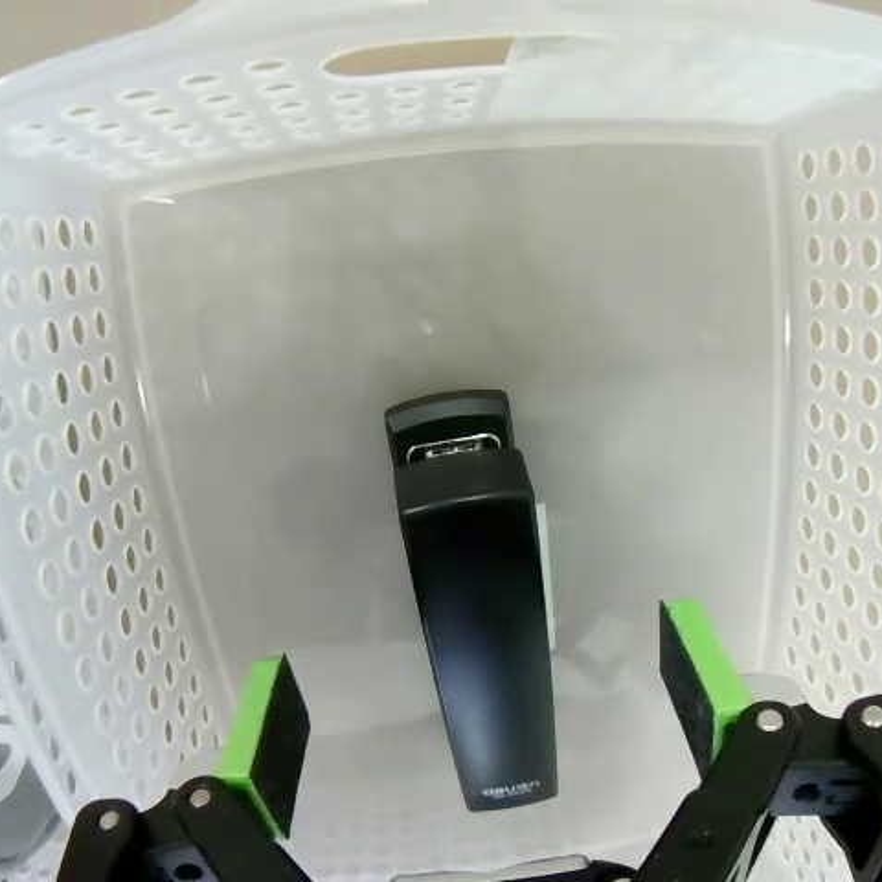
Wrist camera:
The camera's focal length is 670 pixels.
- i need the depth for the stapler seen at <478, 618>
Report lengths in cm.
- 13.8cm
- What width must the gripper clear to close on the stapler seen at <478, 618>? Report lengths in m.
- 0.027m
